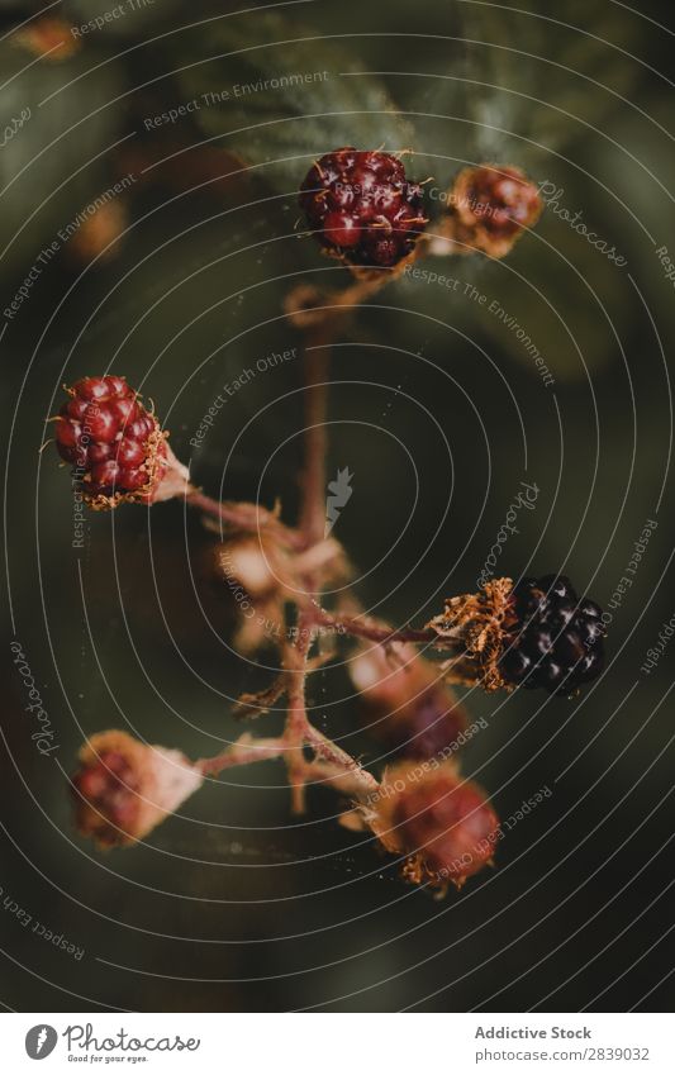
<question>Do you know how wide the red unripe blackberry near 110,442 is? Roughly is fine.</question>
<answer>1 cm</answer>
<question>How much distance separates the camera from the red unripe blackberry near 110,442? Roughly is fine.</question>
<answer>14 cm</answer>
